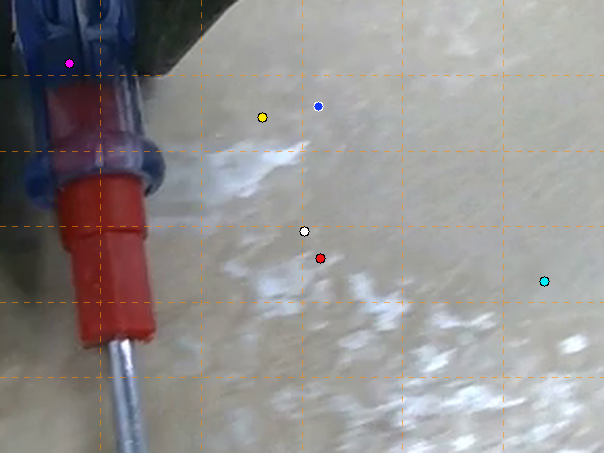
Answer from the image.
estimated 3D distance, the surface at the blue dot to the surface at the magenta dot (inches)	1.8
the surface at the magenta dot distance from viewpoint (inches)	4.9
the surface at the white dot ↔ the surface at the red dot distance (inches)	0.2
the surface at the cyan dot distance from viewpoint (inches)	5.8
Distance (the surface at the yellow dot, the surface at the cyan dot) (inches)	1.9
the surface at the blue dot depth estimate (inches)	6.0
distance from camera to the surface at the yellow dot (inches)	5.9
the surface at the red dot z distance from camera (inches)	5.6
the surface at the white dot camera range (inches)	5.6
